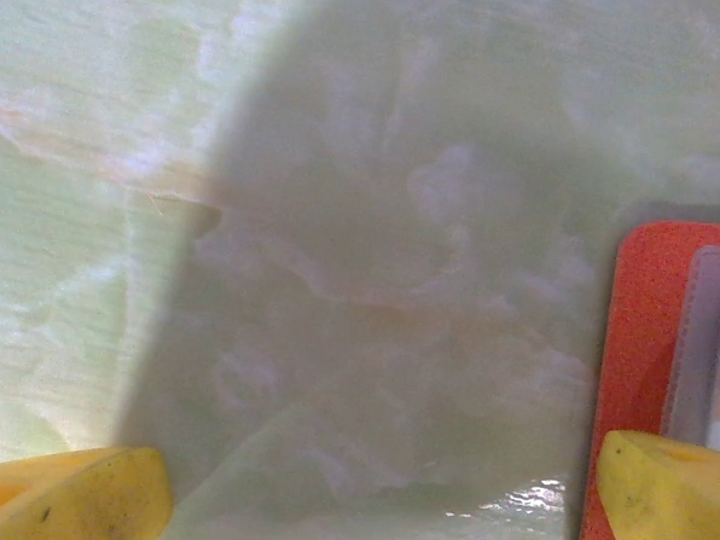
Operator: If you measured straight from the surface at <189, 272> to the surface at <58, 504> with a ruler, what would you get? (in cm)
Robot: Approximately 4.0 cm
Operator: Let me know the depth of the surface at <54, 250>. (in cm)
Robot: Approximately 8.4 cm
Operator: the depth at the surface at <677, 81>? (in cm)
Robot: Approximately 9.3 cm
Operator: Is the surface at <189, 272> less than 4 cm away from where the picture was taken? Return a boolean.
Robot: False
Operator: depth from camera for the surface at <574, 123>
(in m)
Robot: Approximately 0.091 m
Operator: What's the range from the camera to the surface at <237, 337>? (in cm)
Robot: Approximately 8.9 cm
